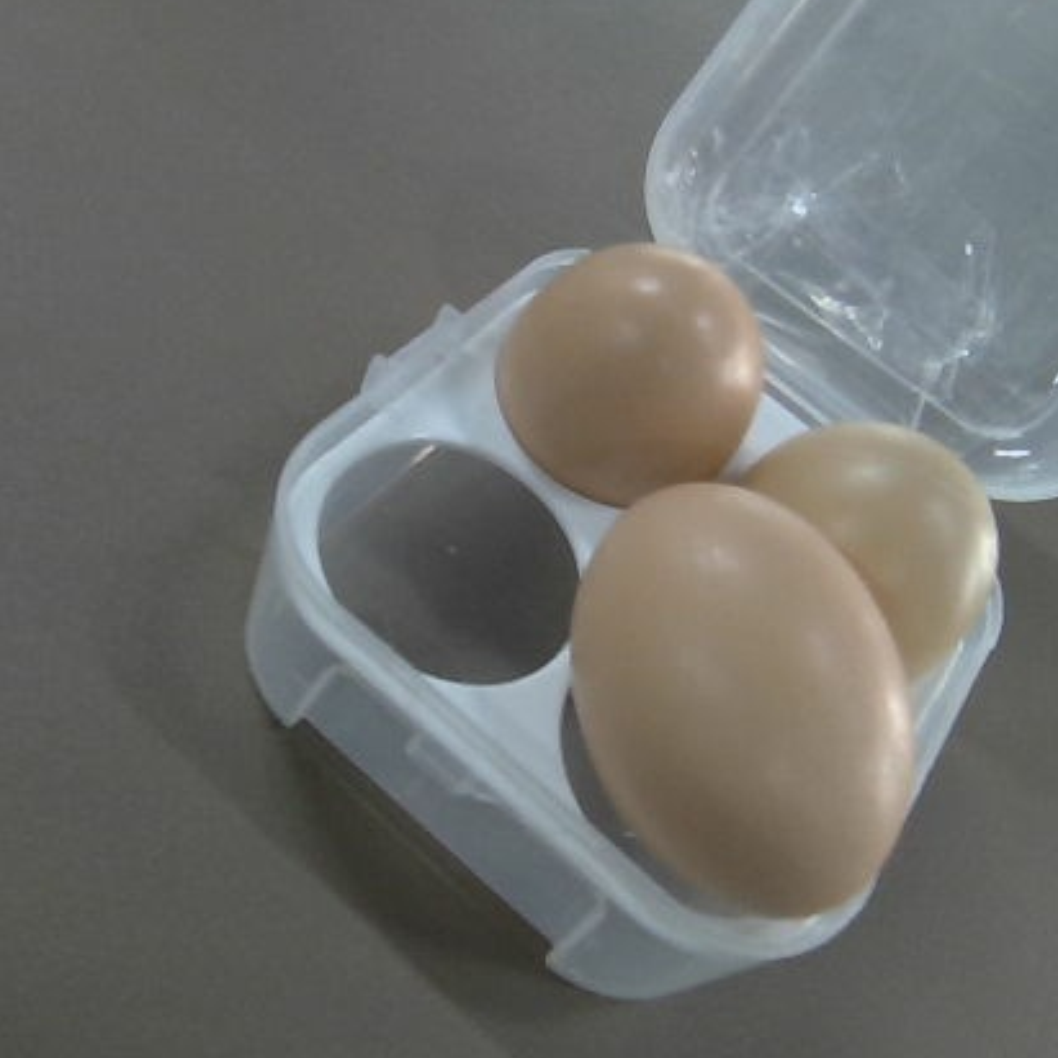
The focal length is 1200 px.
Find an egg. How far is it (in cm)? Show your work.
Location: (631, 369)
Opposite edges: (543, 468), (730, 281)
Size in pixels = sqrt((730 - 543)**2 + (468 - 281)**2) = 264 px
Real size ~ 4.2 cm
Distance = focal length * real size / size in pixels = 1200 * 4.2 / 264 = 19.1 cm
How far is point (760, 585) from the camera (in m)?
0.150
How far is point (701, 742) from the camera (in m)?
0.145
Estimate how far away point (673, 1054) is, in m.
0.180
